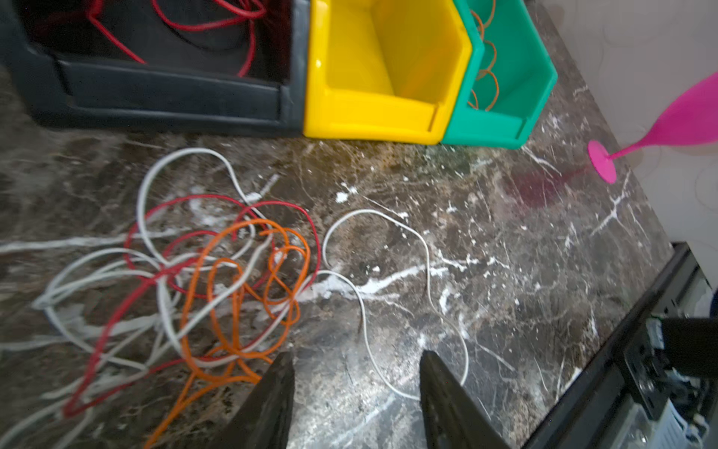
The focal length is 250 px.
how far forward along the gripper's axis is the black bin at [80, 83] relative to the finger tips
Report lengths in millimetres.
Approx. 60 millimetres

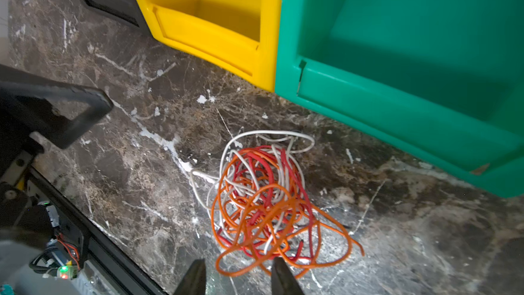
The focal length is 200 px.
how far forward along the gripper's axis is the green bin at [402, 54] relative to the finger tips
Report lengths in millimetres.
Approx. 72 millimetres

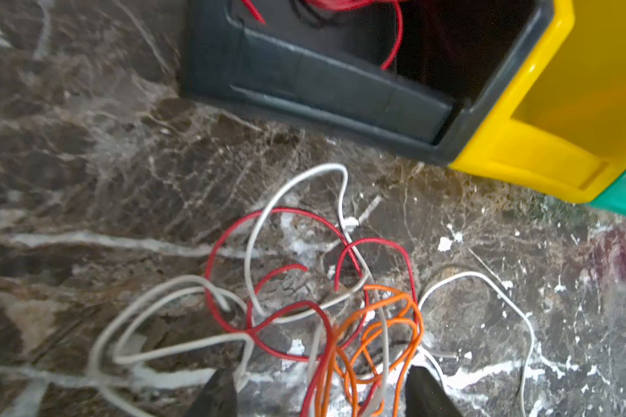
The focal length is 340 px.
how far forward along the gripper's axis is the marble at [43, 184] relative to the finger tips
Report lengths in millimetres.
Approx. 36 millimetres

